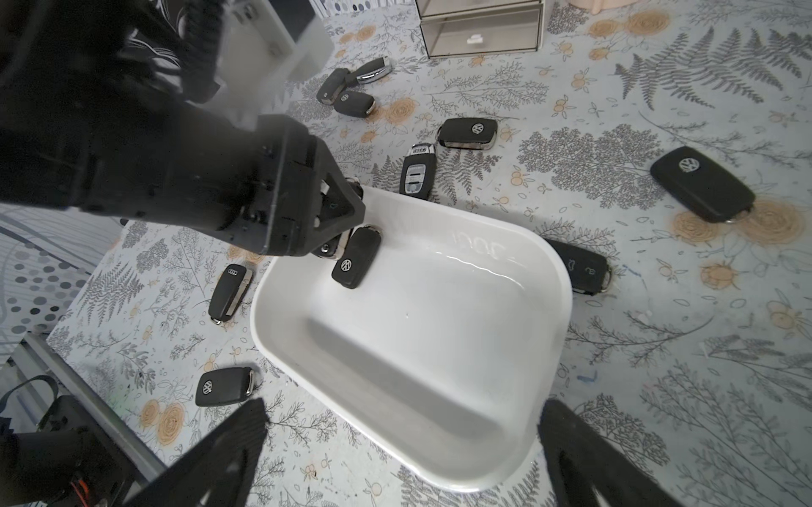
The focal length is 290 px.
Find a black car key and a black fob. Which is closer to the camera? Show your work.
Black car key: pixel (711, 192), depth ≈ 21.7 cm
Black fob: pixel (463, 132), depth ≈ 32.2 cm
Depths: 21.7 < 32.2
Closer: black car key
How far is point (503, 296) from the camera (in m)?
0.251
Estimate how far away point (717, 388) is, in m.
0.186
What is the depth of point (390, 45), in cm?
46.6
